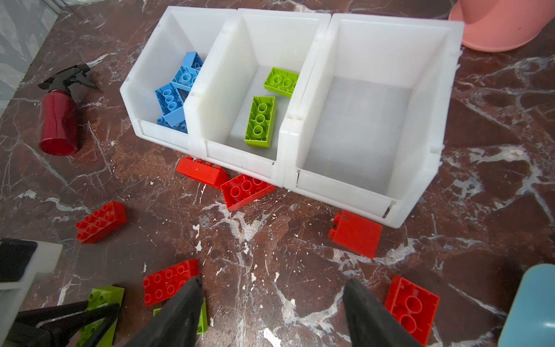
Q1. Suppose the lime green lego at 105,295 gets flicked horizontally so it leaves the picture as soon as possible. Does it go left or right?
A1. Left

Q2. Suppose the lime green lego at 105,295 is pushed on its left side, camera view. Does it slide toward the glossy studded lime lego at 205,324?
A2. Yes

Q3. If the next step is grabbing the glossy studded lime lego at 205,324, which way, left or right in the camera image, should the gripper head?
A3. Left

